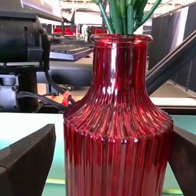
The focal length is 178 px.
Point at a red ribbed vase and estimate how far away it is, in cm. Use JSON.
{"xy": [118, 126], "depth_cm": 7.8}
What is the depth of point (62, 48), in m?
0.58
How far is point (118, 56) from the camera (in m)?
0.08
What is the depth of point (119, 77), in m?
0.08
